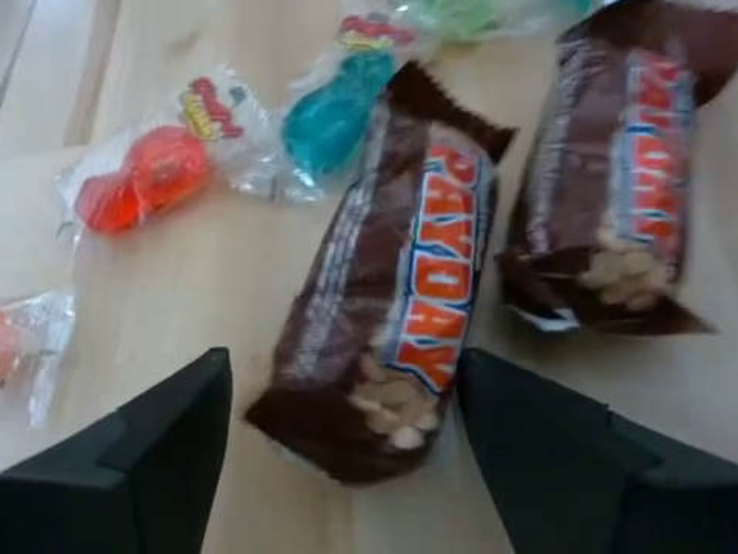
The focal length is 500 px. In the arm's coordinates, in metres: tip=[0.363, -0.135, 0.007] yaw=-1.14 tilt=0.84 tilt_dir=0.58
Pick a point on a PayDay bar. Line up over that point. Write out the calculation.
PayDay bar: pixel (397, 300)
Spot straight below the gripper: (347, 368)
Error right in the image ≈ 0.012 m
Error up in the image ≈ 0.011 m
Image right, in the arm's axes = (cos(yaw), sin(yaw)) = (cos(-1.14), sin(-1.14)) = (0.418, -0.909)
Image up, in the arm's axes = (-sin(yaw), cos(yaw)) = (0.909, 0.418)
Move = error right × image right + error up × image up = 0.012 × (0.418, -0.909) + 0.011 × (0.909, 0.418) = (0.015, -0.006) m
Goal = tip + move = (0.363, -0.135) + (0.015, -0.006) = (0.378, -0.141) m
Length of the move = √(0.015² + (-0.006)²) = 0.016 m
Lined up to begin with (within 0.02 m)? 0.016 < 0.02, so yes
